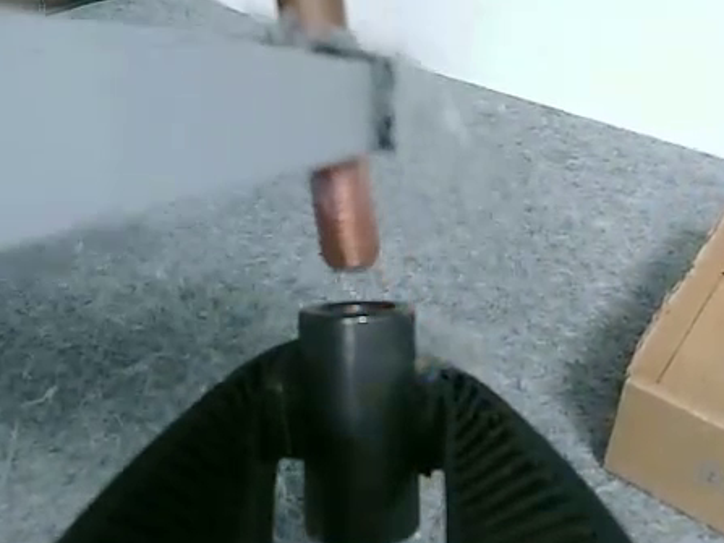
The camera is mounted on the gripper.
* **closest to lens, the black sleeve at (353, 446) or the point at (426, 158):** black sleeve at (353, 446)
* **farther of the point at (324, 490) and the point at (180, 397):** point at (180, 397)
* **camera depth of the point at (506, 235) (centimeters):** 40.3
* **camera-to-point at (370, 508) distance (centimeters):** 11.2
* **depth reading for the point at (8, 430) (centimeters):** 30.9
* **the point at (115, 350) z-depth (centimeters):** 34.1
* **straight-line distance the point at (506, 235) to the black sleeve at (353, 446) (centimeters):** 30.7
